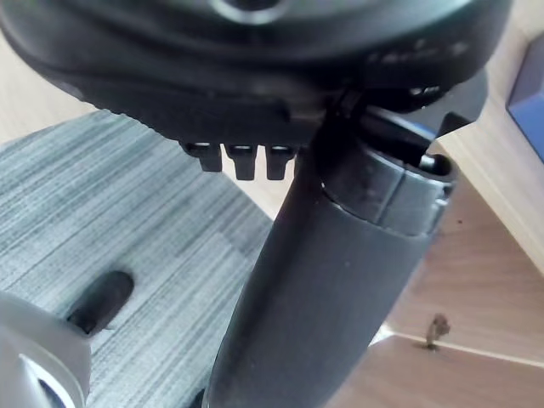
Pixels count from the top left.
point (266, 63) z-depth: 4.3 centimetres
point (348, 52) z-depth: 4.1 centimetres
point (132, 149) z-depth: 56.4 centimetres
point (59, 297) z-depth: 46.2 centimetres
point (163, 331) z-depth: 51.7 centimetres
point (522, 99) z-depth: 30.3 centimetres
